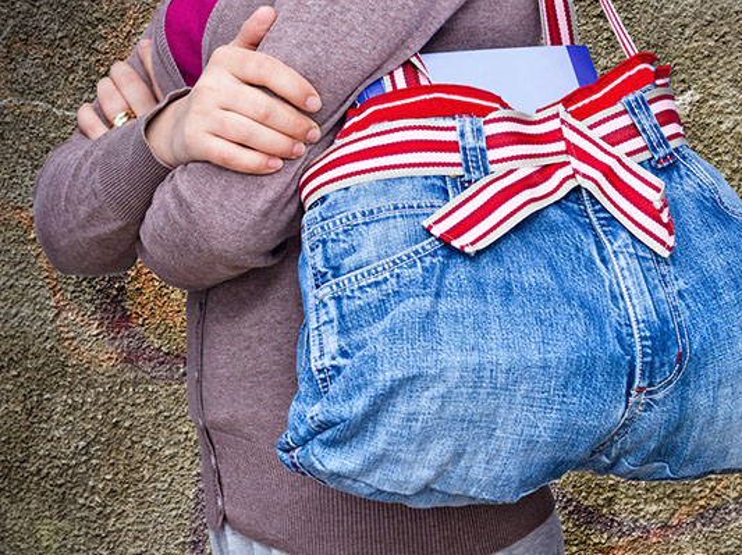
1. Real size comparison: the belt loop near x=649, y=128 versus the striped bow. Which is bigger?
the striped bow
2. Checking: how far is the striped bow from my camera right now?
about 88.1 centimetres
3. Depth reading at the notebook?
about 93.1 centimetres
